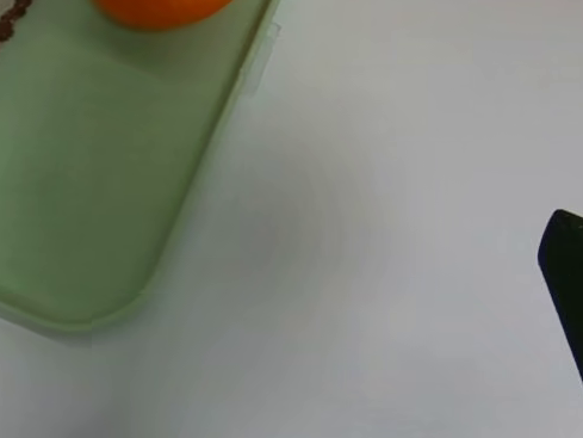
* **distance from camera to the point at (484, 246):** 29.4 cm
* **distance from camera to the point at (563, 104):** 30.9 cm
* **depth of the point at (544, 75):** 31.1 cm
* **camera depth of the point at (315, 90):** 30.1 cm
